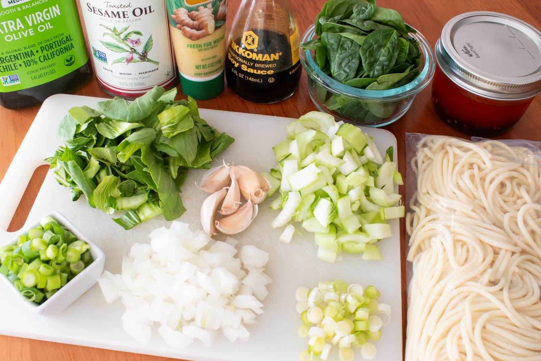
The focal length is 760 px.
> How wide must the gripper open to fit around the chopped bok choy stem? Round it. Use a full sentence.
The real width of the chopped bok choy stem is roughly 11 centimetres.
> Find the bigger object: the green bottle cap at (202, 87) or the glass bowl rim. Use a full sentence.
Of the green bottle cap at (202, 87) and the glass bowl rim, the bigger one in real life is the glass bowl rim.
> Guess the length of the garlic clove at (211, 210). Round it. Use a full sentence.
End to end, the garlic clove at (211, 210) spans about 3 centimetres.
